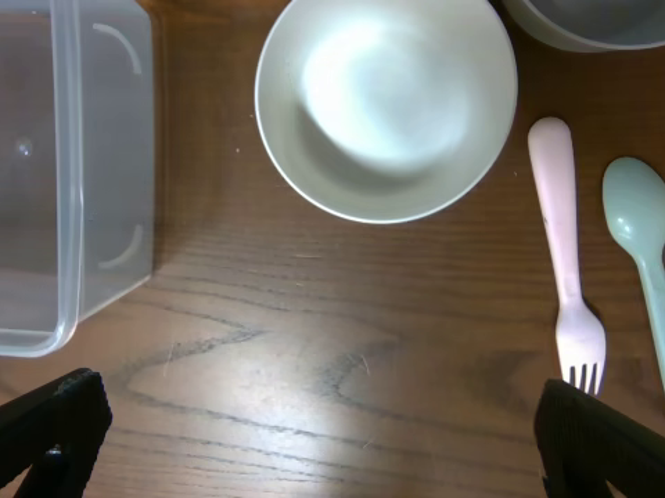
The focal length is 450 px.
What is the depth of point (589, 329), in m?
0.249
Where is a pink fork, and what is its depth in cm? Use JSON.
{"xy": [550, 150], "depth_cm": 23.7}
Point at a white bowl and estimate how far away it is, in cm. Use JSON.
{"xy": [384, 91], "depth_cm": 24.7}
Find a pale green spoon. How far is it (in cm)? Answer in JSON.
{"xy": [637, 198], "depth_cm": 23.4}
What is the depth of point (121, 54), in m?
0.251
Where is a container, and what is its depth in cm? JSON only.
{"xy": [15, 125], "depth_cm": 27.5}
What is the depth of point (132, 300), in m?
0.283
